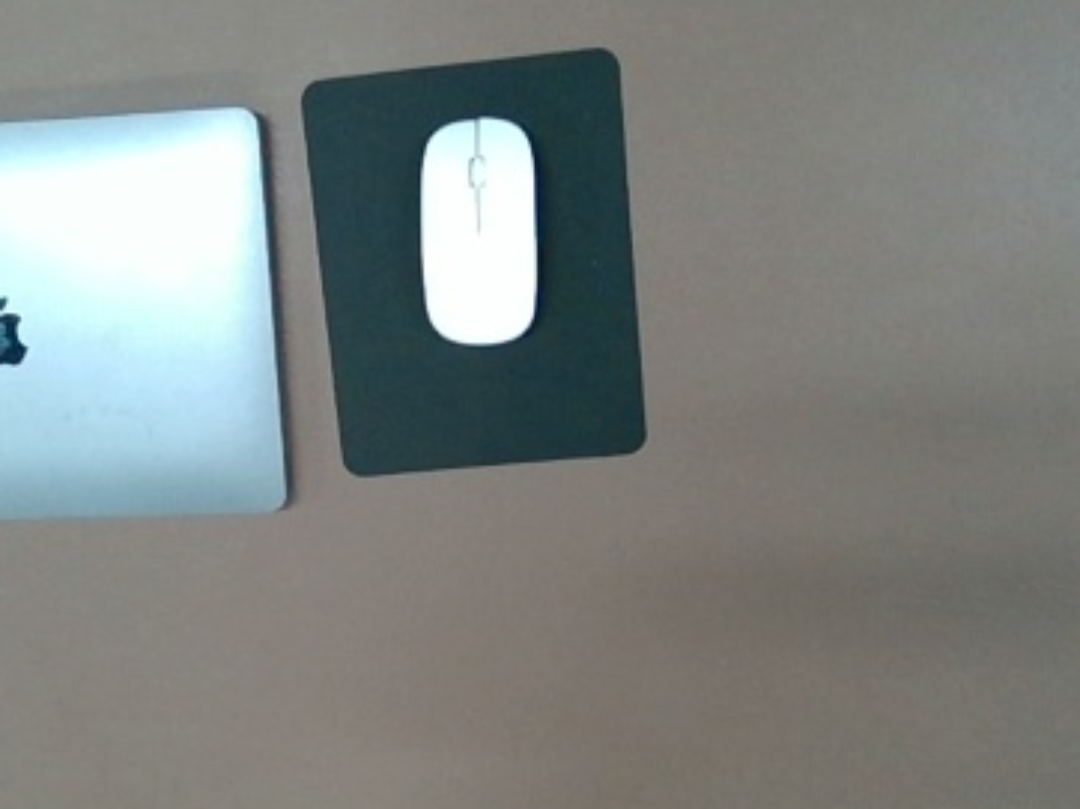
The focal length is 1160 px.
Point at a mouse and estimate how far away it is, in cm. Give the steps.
Pixel: (478, 159)
Edge pixels: (478, 117), (478, 344)
Apparent span = 344 - 117 = 227 px
True span ~ 11.5 cm
Distance from the camera = focal length * true span / apparent span = 1160 * 11.5 / 227 = 58.8 cm
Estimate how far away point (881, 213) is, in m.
0.592
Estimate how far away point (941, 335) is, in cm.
60.2
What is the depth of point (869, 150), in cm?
58.7
